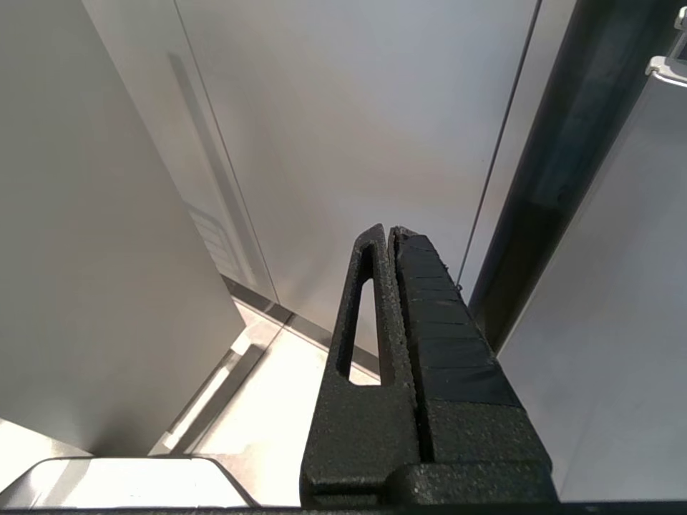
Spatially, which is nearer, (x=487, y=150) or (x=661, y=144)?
(x=661, y=144)

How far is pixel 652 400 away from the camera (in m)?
0.349

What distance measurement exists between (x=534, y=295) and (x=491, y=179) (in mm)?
102

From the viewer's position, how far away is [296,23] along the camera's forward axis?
35.8 cm

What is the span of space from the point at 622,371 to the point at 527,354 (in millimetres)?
74

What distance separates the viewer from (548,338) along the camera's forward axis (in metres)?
0.364

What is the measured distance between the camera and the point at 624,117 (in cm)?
22.2

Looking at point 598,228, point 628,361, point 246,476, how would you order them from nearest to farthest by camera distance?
point 598,228 → point 628,361 → point 246,476

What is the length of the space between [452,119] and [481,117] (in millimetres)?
23

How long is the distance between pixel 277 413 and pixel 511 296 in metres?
0.581

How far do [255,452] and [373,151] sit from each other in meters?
0.669

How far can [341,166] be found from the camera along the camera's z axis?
0.465 meters

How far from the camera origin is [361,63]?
354 millimetres

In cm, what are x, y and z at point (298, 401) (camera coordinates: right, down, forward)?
(-8.7, 28.2, 90.2)

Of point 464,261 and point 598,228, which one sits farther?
point 464,261

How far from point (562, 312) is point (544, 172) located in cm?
10.7

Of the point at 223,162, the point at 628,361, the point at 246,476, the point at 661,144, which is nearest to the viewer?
the point at 661,144

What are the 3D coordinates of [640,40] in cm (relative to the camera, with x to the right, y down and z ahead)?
(16.0, -11.7, 24.3)

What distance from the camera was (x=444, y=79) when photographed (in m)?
0.329

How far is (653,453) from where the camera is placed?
1.319ft

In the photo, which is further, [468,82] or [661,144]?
[468,82]

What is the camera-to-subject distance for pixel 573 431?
1.472ft

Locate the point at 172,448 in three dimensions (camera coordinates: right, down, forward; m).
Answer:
(-0.330, 0.367, 0.890)
